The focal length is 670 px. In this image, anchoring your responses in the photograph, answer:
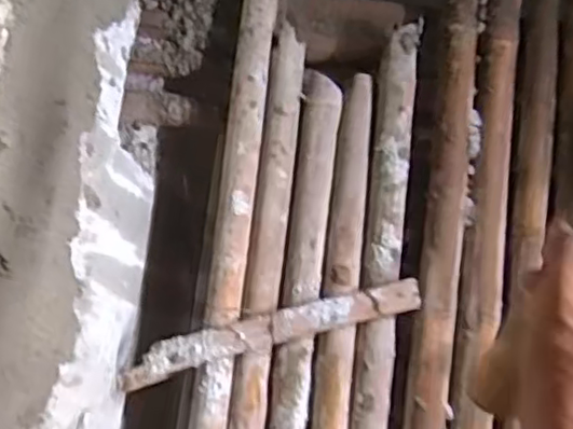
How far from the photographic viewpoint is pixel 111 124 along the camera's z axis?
0.849 m

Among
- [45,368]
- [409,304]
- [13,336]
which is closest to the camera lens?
[13,336]

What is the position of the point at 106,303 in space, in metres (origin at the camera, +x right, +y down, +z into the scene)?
(-0.242, 0.119, 0.908)

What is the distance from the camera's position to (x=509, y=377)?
1.218 ft

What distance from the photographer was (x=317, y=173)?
992 mm

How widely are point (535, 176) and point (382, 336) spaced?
31.7 centimetres

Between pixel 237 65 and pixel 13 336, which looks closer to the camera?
pixel 13 336

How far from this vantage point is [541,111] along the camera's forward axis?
978 mm

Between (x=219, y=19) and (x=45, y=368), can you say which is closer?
(x=45, y=368)

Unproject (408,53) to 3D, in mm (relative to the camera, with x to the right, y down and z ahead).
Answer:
(179, -238, 988)

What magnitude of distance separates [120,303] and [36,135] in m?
0.389

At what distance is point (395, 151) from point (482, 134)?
0.129 metres

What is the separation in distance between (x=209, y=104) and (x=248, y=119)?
3.96 inches

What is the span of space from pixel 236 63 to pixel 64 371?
1.641 feet

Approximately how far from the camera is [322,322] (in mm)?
942

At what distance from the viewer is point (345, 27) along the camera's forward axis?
106.6 centimetres

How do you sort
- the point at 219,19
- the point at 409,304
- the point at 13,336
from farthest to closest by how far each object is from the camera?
the point at 219,19 → the point at 409,304 → the point at 13,336

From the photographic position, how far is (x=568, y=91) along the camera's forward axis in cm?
101.4

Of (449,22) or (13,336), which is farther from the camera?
(449,22)

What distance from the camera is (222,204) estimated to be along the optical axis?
986 mm

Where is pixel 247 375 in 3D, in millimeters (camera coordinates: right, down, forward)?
(-55, 229, 967)

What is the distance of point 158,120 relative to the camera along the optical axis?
1.055 m

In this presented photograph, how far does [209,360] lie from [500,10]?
670 mm
